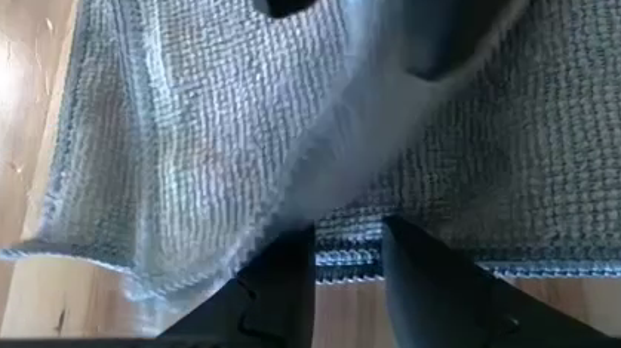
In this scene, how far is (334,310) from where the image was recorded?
0.364 feet

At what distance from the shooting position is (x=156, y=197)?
4.91 inches

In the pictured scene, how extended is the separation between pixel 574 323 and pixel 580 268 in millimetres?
41

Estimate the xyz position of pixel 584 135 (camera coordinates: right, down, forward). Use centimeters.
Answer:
(5.7, -0.8, 9.9)

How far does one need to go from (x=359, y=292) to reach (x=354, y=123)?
0.126 feet

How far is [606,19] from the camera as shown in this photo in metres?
0.10

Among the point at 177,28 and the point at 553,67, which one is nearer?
the point at 553,67

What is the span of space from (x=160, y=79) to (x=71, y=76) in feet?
0.09

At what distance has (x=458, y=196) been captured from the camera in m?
0.10

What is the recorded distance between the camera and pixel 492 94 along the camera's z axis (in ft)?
0.35

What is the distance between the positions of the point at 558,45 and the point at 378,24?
0.04m

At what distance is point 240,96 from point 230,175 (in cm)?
2.1

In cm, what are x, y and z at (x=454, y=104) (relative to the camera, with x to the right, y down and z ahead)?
(3.3, -1.6, 10.8)

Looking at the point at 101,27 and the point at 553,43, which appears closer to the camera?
the point at 553,43

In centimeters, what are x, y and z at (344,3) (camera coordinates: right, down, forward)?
(0.9, -4.3, 11.9)

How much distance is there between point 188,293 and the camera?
0.12 m

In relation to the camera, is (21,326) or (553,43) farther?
(21,326)

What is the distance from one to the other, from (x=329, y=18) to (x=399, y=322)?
0.246 ft

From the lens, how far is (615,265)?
3.78 inches

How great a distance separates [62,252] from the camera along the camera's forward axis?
0.406ft

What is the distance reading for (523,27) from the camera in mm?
107
